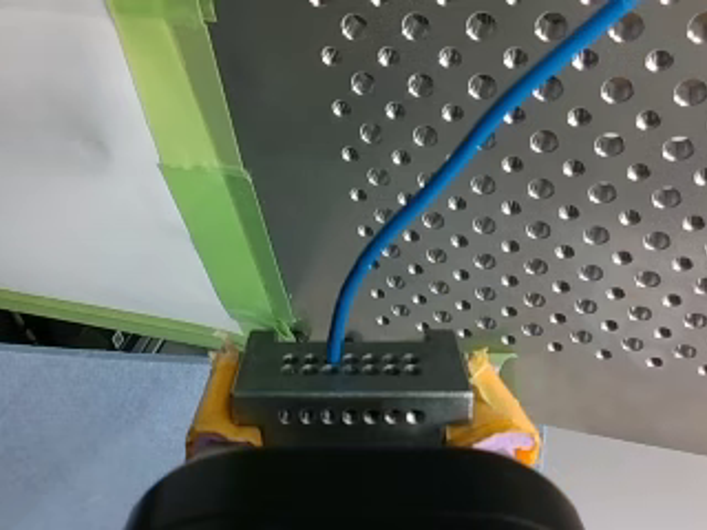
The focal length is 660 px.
Which one's further back, the point at [5, 367] or the point at [610, 403]?
The point at [5, 367].
Between the point at [610, 400] and the point at [5, 367], how far is it (millimeters)? Spell it out.
Three hundred eighty-one millimetres.
Compare the depth of the point at [359, 51] and the point at [115, 135]; which is closer to the camera?
The point at [359, 51].
what is distance of the point at [610, 400] to the camera
In millimeters, please. Spell it out.
Three hundred twenty-two millimetres.
How far away does the point at [451, 82] sit from the point where this was shot (millimeters)? Spell it out.
Two hundred twenty-two millimetres.
